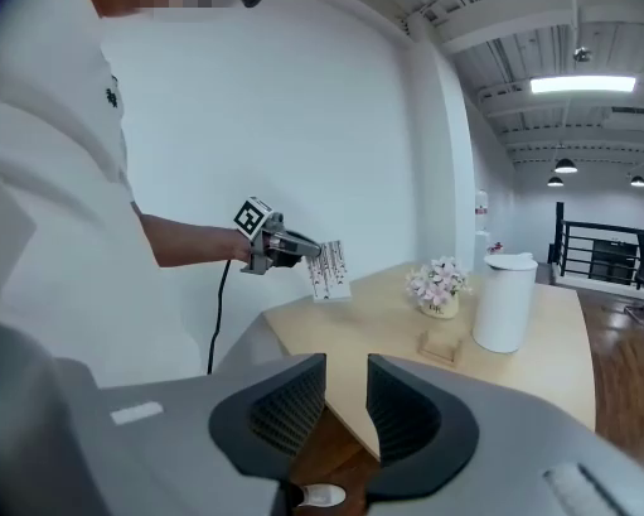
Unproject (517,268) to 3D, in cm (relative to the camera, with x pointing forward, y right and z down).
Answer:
(27.9, 40.6, 1.9)

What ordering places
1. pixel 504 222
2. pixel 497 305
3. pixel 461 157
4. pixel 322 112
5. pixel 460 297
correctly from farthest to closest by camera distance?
pixel 504 222
pixel 461 157
pixel 322 112
pixel 460 297
pixel 497 305

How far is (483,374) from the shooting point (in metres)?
0.280

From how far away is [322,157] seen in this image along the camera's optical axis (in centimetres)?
84.2

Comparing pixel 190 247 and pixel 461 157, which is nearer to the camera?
pixel 190 247

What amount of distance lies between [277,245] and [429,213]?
49.84 inches

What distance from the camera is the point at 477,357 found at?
327 mm

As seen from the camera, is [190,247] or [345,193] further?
[345,193]

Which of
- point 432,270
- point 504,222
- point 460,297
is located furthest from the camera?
point 504,222

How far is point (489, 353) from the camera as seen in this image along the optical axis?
0.324 m

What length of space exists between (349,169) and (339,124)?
24.6cm

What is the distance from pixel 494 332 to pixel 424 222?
1.132m

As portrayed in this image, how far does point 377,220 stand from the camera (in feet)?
3.479

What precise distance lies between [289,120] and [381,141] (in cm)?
57.7

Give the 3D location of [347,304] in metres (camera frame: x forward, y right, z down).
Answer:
(0.714, 0.095, 0.180)

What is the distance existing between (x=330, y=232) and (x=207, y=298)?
595 mm

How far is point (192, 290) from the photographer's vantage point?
627mm

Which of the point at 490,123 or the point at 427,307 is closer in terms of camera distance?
the point at 427,307

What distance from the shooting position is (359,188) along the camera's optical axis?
973mm

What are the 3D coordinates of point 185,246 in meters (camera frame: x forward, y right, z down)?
(0.371, -0.291, -0.025)

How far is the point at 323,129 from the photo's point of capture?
2.708 ft

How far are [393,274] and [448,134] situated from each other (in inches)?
41.49

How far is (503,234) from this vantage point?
9.261 ft
